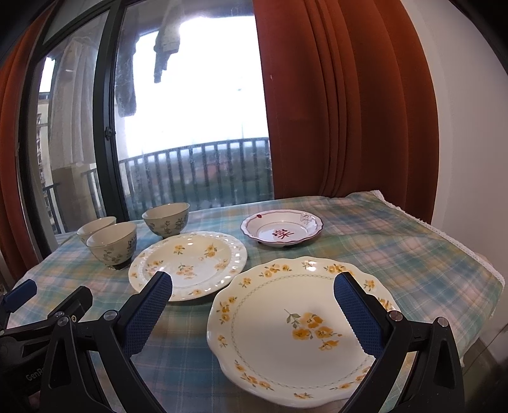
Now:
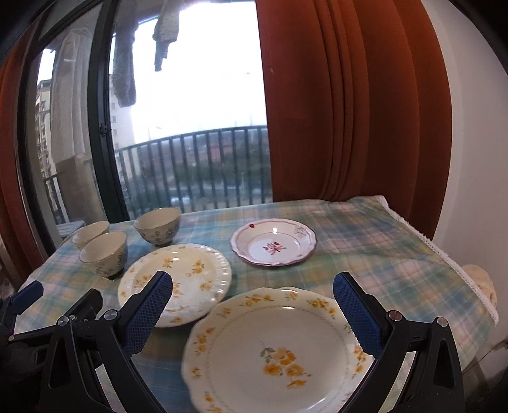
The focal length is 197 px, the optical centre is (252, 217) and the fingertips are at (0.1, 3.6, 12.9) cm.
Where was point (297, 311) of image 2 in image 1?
[316, 278]
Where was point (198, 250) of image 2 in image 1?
[210, 236]
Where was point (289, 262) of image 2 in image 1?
[300, 240]
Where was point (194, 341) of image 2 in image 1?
[217, 309]
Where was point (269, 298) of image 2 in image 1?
[288, 268]
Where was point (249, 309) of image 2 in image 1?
[269, 279]
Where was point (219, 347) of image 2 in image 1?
[242, 316]
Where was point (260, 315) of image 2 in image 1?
[280, 284]
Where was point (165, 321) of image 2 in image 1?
[184, 294]
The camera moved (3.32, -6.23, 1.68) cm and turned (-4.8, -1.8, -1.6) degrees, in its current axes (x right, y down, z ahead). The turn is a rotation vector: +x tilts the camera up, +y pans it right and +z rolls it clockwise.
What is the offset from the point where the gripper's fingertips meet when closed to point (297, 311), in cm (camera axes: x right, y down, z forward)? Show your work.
Match in image 1: (316, 278)
Lens distortion: too large to triangulate
Estimated depth ≈ 24.3 cm
Right of the camera ≈ 6.2 cm
Down from the camera ≈ 12.9 cm
From the fingertips = (right, down, depth) - fingertips = (6.2, 12.9, 24.3) - (0.1, 3.6, 12.9) = (6.1, 9.3, 11.4) cm
Would closing now pinch that exact spot? no
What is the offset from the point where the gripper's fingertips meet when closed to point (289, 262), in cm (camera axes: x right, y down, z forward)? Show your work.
Match in image 1: (300, 240)
Lens distortion: small
With the camera's turn undone = (300, 240) rotated by (4.8, 1.8, 1.6) degrees = (306, 225)
Shift in y = 225 - 262 = -37 px
Pixels from centre = 225 - 217 = 8 px
Depth = (focal length * move down - pixels from centre * move ahead) / shift = (197 * (-6.23) - 8 * 1.68) / (-37) = (-1227.31 - 13.44) / (-37) = -1240.75 / (-37) = 33.5 cm
Right of the camera ≈ 6.6 cm
Down from the camera ≈ 7.8 cm
From the fingertips = (right, down, depth) - fingertips = (6.6, 7.8, 33.5) - (0.1, 3.6, 12.9) = (6.5, 4.2, 20.6) cm
Would closing now pinch that exact spot? no
